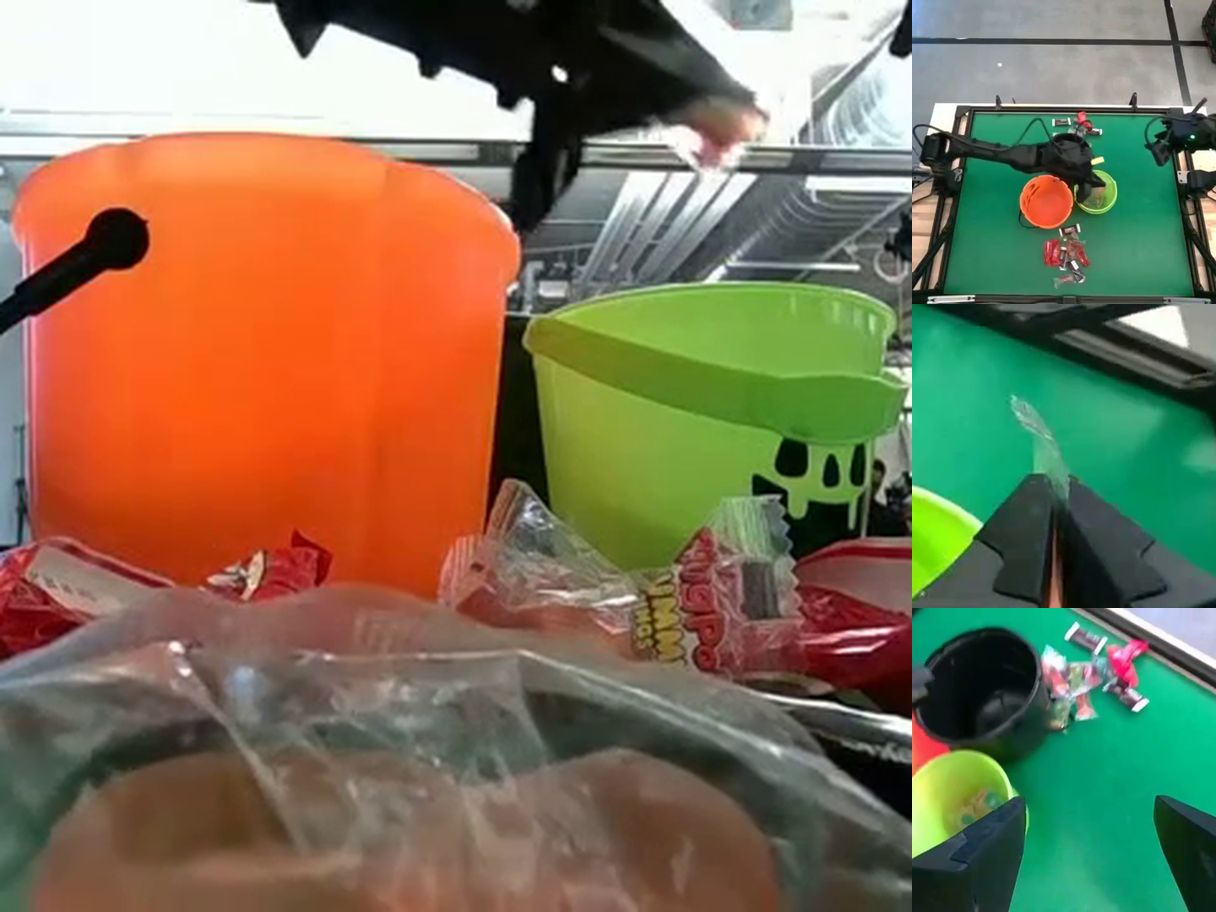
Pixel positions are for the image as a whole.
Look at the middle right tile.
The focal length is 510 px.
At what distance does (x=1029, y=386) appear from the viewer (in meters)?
0.449

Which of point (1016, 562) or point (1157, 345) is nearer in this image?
point (1016, 562)

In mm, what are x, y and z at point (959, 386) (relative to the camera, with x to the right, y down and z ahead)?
(-85, -56, 406)

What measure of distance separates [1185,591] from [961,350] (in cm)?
39.4

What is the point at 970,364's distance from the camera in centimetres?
42.6

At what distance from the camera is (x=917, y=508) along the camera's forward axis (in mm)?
210

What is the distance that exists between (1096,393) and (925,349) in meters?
0.170

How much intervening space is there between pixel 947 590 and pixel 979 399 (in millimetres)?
358

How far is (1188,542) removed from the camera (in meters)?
0.445

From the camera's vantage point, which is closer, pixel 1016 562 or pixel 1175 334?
pixel 1016 562

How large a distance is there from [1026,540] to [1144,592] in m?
0.020

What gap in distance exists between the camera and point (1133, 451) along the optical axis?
0.473 metres

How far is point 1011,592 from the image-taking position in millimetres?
62

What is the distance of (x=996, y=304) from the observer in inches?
17.84

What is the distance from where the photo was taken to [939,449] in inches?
14.27

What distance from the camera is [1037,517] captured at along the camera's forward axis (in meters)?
0.084

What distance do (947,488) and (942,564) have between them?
12.5 cm

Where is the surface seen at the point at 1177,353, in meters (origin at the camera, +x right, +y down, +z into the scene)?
(0.123, -0.113, 0.570)

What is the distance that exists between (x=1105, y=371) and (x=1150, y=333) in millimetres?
95

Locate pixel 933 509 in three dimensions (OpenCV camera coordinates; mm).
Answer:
(-54, 22, 209)
